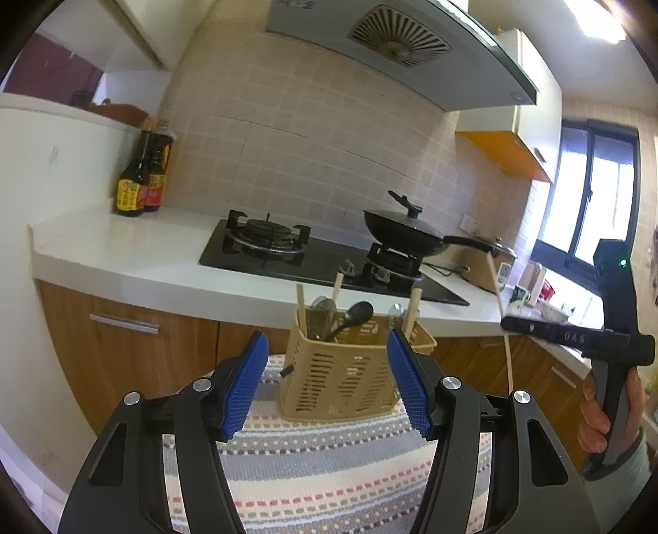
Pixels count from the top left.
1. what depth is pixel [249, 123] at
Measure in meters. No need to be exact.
I'd say 0.75 m.
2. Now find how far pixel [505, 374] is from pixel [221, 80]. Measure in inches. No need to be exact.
It's about 63 in.
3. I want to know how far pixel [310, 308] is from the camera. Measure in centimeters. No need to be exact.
Roughly 30 cm from the viewpoint.
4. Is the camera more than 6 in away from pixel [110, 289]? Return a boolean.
true
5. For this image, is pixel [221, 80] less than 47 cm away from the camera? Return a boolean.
false
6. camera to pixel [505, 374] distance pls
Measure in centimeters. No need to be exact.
Roughly 81 cm.
